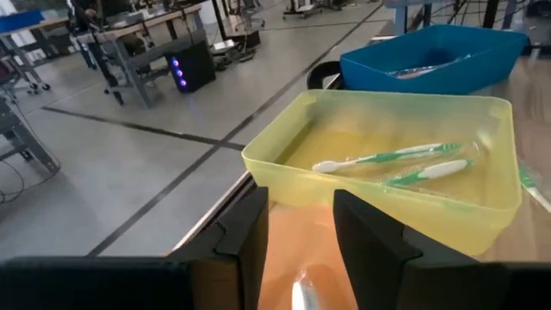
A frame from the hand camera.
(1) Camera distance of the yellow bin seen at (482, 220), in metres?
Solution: 0.207 m
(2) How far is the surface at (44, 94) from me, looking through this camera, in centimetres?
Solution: 449.4 cm
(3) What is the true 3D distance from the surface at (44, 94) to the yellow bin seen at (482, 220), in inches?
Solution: 233.4 in
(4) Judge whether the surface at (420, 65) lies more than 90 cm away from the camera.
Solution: No
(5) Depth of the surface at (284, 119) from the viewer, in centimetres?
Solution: 39.3 cm
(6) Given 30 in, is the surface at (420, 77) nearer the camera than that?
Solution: Yes
